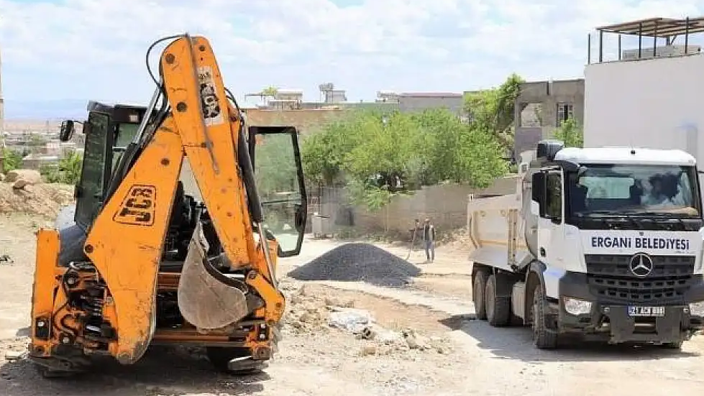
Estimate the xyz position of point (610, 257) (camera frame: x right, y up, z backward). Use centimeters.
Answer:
(343, -79, -1255)

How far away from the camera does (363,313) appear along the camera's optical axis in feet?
50.0

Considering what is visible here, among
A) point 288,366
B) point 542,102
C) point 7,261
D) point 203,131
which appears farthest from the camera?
point 542,102

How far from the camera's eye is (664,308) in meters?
12.5

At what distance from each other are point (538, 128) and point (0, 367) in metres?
46.0

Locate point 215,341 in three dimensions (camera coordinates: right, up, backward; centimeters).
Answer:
(-130, -136, -911)

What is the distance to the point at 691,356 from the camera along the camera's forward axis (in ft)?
42.0

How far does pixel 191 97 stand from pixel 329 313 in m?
7.11

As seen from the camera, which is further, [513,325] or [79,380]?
[513,325]

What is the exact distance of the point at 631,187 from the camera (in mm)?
12860

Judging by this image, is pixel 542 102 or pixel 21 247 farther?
pixel 542 102

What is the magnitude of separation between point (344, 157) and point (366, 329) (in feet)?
106

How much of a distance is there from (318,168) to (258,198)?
38.1 metres

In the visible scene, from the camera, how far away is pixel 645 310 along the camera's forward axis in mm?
12453

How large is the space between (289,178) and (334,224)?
3388cm

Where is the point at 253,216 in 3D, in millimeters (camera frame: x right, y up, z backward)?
(-889, -169, -8620)

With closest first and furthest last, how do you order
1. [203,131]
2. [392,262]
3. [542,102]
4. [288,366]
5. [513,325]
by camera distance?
[203,131] → [288,366] → [513,325] → [392,262] → [542,102]

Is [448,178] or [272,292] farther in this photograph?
[448,178]

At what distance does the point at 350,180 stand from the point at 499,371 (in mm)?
31905

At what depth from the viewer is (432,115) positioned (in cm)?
4314

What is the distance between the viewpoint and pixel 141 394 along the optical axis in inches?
354

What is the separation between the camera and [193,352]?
11358mm

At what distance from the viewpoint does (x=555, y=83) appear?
167 ft
